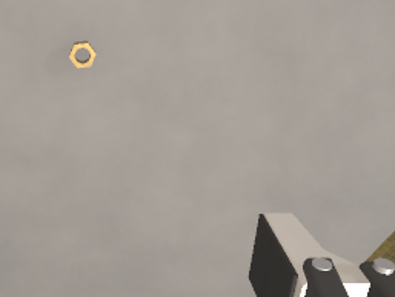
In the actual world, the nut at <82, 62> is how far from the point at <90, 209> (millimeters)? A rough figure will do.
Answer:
120
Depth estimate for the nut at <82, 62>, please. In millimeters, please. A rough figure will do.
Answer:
354
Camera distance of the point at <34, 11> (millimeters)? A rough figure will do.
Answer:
338
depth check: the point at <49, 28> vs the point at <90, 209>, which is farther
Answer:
point at <90, 209>
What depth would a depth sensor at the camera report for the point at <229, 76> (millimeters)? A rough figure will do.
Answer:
387
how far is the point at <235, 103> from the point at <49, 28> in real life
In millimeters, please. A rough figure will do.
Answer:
145
